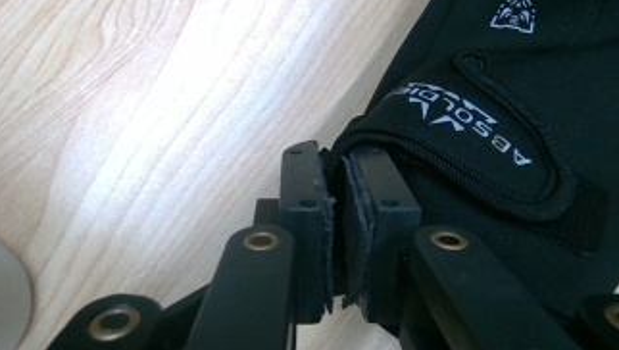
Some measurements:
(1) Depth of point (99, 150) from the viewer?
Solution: 18.4 centimeters
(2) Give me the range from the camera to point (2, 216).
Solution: 17.5 centimeters
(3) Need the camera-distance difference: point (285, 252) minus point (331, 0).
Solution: -13.3 centimeters
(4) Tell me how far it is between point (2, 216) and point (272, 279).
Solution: 16.5 centimeters
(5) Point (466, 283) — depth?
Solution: 6.5 centimeters
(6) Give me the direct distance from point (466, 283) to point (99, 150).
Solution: 17.0 centimeters
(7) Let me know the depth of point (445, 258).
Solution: 7.2 centimeters
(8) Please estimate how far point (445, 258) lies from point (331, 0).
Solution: 17.0 centimeters
